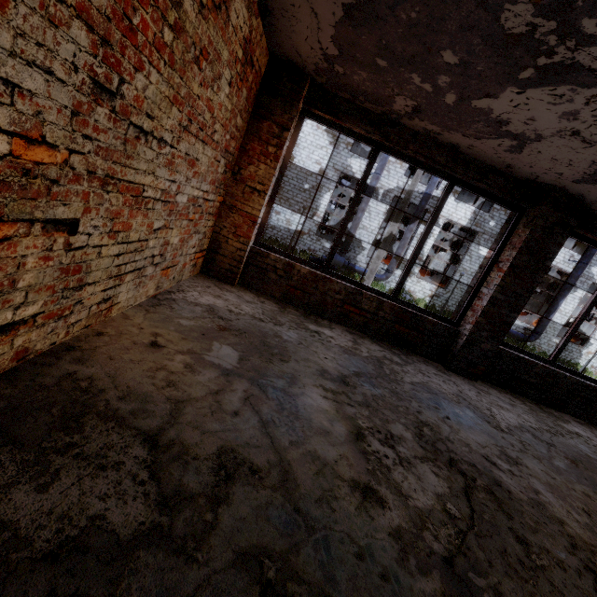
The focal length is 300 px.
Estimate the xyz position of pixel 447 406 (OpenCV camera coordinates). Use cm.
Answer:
(186, 134, 372)

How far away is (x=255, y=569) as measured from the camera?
127 centimetres

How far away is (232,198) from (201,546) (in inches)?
165

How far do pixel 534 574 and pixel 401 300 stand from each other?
3.77m

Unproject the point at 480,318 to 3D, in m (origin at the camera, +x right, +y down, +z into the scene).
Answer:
(3.01, 0.33, 4.93)

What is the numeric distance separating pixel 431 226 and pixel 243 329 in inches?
138

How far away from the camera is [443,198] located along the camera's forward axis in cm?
476

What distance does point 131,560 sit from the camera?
3.74ft

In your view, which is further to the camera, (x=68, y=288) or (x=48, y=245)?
(x=68, y=288)

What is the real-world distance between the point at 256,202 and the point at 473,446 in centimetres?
409

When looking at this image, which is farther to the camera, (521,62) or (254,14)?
(254,14)

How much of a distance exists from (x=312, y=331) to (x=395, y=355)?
150 cm

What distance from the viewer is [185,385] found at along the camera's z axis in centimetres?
218

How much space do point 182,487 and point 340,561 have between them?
845mm

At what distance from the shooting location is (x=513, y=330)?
2452 centimetres

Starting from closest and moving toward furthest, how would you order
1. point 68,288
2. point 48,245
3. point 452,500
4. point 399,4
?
1. point 48,245
2. point 68,288
3. point 452,500
4. point 399,4

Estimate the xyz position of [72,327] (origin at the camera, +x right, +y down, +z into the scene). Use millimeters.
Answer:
(-1625, 211, 2145)

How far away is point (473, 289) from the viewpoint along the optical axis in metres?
5.15

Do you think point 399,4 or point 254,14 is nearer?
point 399,4

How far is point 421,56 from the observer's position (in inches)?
111

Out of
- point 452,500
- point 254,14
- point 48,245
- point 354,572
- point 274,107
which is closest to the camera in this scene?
point 354,572

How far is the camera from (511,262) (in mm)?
4688

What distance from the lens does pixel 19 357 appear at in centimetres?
176
